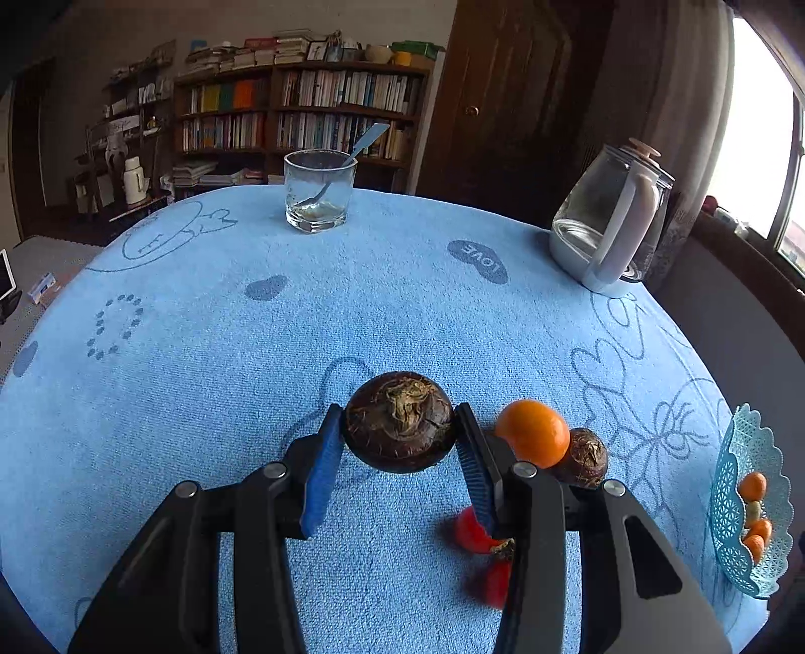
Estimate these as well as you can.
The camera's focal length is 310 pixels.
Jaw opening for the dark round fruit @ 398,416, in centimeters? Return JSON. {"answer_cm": 3.9}
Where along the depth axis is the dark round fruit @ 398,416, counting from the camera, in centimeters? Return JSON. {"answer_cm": 10.5}
